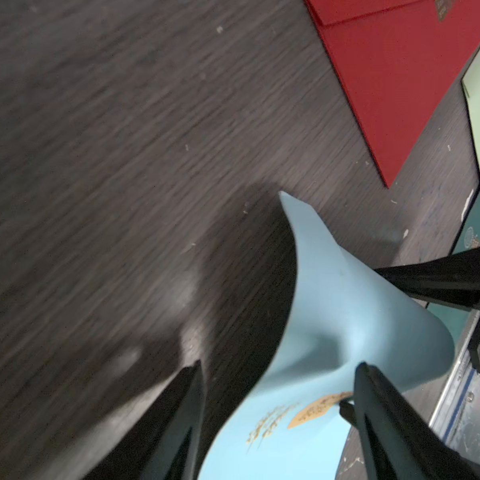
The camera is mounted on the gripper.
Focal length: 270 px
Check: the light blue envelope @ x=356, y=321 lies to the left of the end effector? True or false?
false
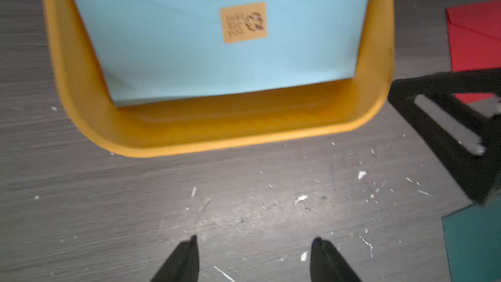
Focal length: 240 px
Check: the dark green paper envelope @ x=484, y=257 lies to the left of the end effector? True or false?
false
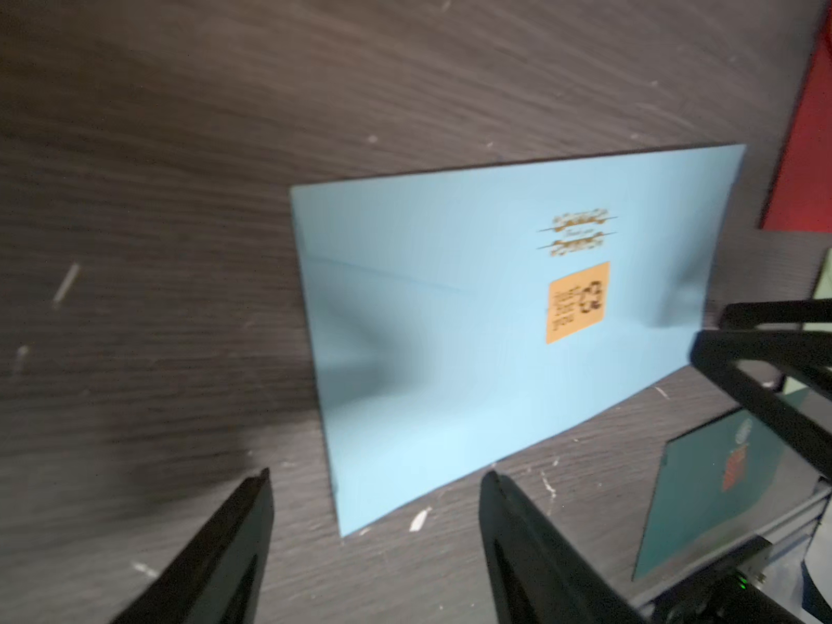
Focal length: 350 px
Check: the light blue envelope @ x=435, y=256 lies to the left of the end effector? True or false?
false
